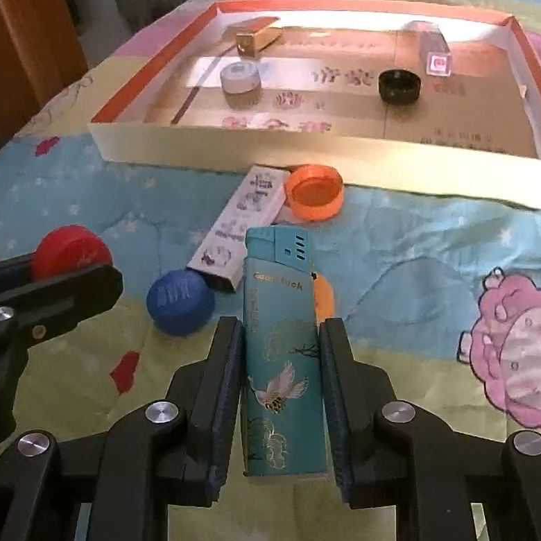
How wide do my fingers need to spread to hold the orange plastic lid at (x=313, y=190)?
Approx. 3.0 cm.
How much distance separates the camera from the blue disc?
Approx. 18.1 cm.
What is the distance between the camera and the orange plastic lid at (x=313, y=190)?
Approx. 22.7 cm.
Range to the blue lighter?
Approx. 10.7 cm.
